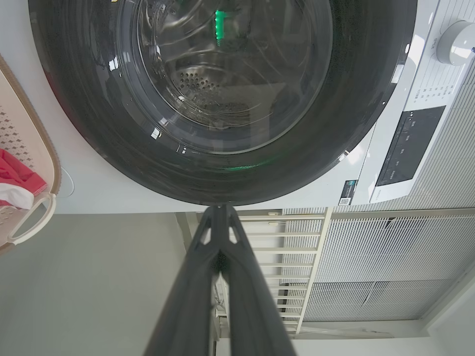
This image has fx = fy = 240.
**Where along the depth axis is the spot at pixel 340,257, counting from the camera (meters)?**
2.02m

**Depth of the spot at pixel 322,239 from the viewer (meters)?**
1.79m

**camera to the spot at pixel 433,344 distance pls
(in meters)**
2.29m

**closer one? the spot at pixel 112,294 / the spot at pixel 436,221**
The spot at pixel 112,294

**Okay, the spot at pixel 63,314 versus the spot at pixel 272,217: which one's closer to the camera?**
The spot at pixel 63,314

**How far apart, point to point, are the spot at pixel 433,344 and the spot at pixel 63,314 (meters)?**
3.19m

